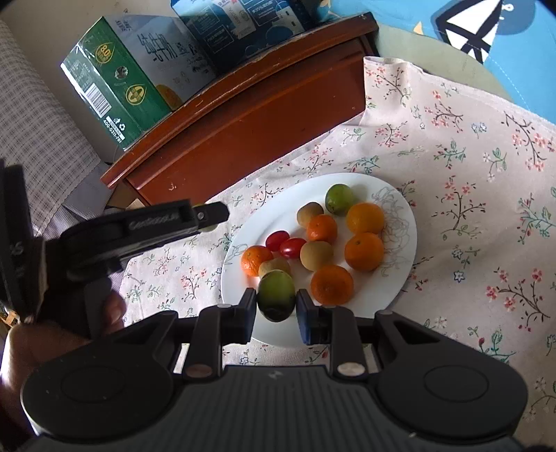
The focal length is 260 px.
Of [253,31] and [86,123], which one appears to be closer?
[253,31]

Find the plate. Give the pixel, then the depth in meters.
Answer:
(399, 278), 0.178 meters

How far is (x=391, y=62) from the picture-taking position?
0.256m

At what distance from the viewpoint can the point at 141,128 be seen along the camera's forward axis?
322 millimetres

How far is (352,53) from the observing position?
0.957 ft

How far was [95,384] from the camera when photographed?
4.2 cm

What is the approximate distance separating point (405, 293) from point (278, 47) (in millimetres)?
324

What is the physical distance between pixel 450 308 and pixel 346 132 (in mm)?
283

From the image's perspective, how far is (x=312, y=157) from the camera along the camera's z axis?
1.220ft

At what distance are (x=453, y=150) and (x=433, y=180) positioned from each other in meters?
0.051

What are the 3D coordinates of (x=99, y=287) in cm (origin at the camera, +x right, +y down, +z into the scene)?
(-10.3, 3.1, 12.5)

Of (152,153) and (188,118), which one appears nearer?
(188,118)

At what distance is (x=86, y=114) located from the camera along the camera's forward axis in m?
0.590

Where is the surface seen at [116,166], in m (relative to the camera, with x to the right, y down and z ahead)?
(-0.253, -0.108, 0.348)

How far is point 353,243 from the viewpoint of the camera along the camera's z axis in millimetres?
203

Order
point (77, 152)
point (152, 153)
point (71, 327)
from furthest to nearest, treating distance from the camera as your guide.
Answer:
point (77, 152) → point (152, 153) → point (71, 327)

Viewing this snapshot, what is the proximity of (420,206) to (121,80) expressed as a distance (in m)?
0.404

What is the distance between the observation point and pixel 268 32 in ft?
1.369
